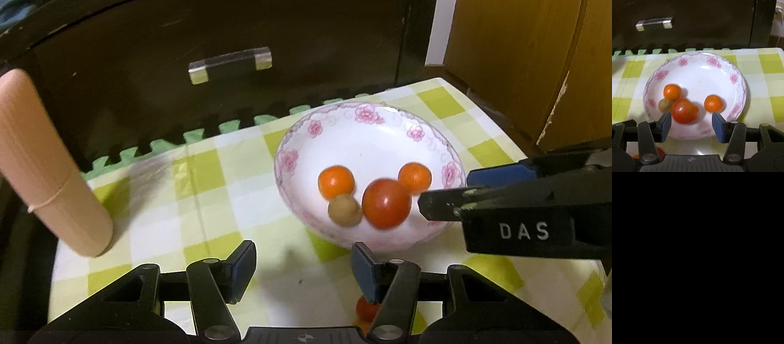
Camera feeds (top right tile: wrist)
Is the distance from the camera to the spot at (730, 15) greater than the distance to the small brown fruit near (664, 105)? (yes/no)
Yes
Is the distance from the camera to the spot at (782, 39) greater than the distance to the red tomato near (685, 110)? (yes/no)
Yes
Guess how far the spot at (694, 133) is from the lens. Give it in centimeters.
21
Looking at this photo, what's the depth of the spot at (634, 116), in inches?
10
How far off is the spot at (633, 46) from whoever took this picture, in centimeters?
37
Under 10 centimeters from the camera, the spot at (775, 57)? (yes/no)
No
